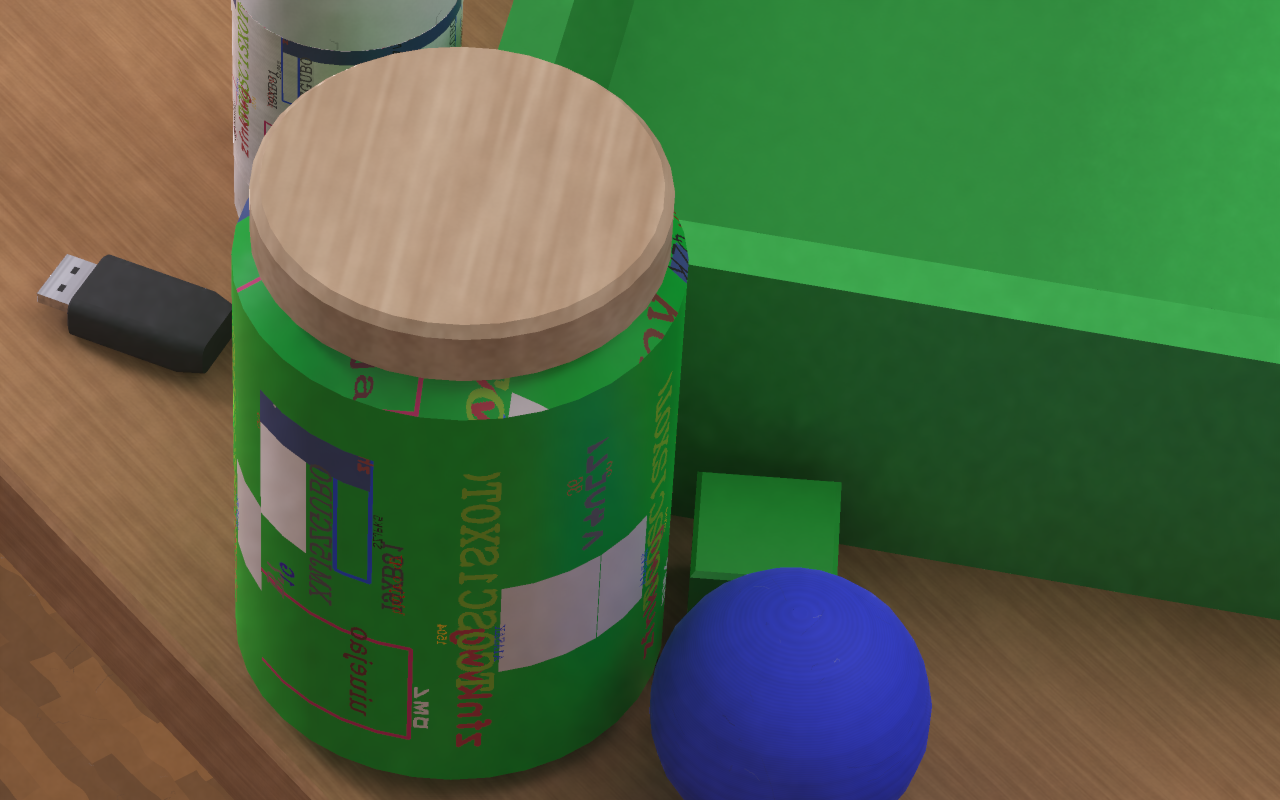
What's the distance to the ball at <790, 693> from the camera position? No need to be exact.
42 inches
the depth at the jar at <455, 411>? No need to be exact.
41 inches
Compared to the spot at <477, 281>, how much farther from the lens is the plug at <140, 312>? No need to be exact.
6 inches
Please report the distance between the lens and the spot at <1119, 392>. No need to be exact.
44 inches
Camera-to-spot at <839, 519> range? No need to be exact.
45 inches
